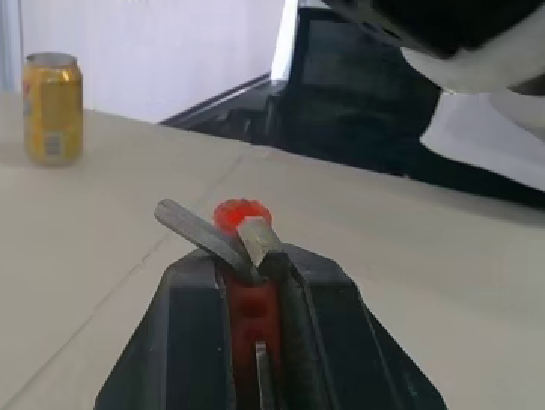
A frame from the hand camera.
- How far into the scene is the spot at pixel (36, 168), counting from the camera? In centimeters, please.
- 62.5 centimeters
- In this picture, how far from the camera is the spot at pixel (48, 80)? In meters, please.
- 0.594 meters
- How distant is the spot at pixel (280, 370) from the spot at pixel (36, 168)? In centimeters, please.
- 61.1 centimeters
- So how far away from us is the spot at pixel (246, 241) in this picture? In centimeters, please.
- 8.9 centimeters
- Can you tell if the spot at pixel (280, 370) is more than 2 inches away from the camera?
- Yep
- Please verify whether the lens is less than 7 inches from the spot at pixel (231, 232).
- Yep
